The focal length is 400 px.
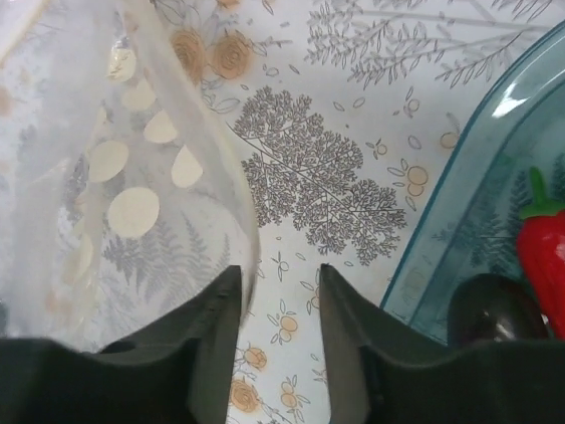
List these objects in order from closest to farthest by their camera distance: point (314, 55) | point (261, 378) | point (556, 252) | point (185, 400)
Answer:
point (185, 400) → point (556, 252) → point (314, 55) → point (261, 378)

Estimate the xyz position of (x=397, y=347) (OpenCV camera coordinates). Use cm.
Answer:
(2.2, 2.6, 7.4)

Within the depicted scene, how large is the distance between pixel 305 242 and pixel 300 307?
46mm

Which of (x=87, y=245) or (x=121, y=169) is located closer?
(x=121, y=169)

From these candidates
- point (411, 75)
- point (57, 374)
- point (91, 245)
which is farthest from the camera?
point (91, 245)

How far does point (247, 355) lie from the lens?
295 mm

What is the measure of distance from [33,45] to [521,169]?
39.7 centimetres

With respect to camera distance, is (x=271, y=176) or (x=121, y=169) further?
(x=121, y=169)

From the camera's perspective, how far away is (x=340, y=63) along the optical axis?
0.740 ft

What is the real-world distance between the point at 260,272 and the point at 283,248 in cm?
2.7

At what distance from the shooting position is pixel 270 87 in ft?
0.818

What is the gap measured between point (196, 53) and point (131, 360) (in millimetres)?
250

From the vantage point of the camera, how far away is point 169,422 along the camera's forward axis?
60 millimetres

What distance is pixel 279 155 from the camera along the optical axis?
25.4 cm

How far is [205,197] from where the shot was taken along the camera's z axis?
289 millimetres

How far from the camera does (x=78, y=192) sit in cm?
36.9

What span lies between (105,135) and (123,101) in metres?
0.037

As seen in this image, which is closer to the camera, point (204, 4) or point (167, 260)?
point (204, 4)

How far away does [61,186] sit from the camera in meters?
0.382

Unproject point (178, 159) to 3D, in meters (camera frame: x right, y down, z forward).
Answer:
(-0.078, -0.039, 0.298)

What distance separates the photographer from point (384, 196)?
0.742 ft

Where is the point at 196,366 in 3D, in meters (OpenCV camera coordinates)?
(-0.016, 0.029, 0.074)

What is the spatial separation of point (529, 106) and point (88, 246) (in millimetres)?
369
